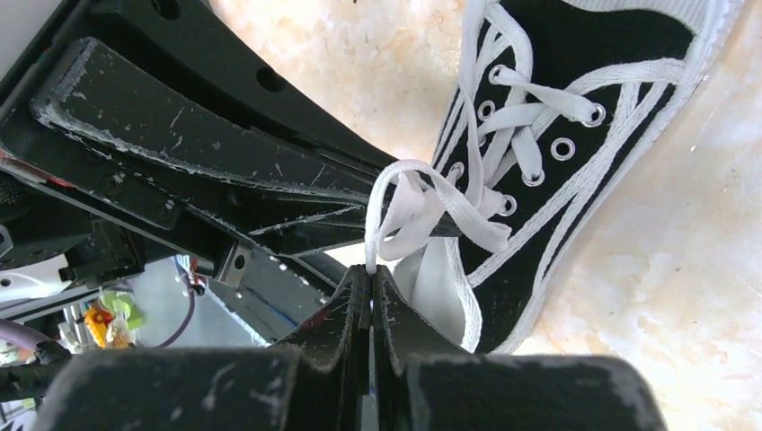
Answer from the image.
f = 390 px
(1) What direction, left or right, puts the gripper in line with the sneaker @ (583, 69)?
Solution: right
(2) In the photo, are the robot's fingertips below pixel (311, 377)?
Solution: no
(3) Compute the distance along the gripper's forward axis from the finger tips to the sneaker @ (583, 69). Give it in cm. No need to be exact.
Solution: 5 cm
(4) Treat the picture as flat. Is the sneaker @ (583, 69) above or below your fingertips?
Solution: above
